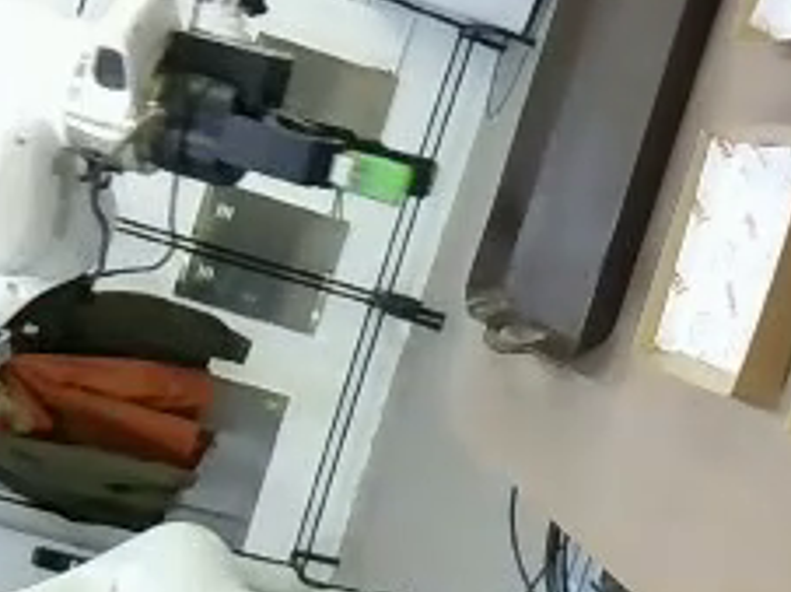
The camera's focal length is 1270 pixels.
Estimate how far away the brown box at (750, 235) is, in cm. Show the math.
Real span ≈ 15.0 cm
Opposite edges: (700, 388), (786, 129)
Span in pixels = sqrt((786 - 700)^2 + (388 - 129)^2) = 273 px
Depth = focal length * real span / span in pixels = 1270 * 15.0 / 273 = 69.8 cm
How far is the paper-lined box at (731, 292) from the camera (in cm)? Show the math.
Real span ≈ 14.8 cm
Opposite edges: (700, 387), (785, 131)
Span in pixels = sqrt((785 - 700)^2 + (387 - 131)^2) = 270 px
Depth = focal length * real span / span in pixels = 1270 * 14.8 / 270 = 69.6 cm
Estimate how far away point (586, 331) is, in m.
0.854
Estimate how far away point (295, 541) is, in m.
4.353
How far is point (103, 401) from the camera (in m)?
3.892
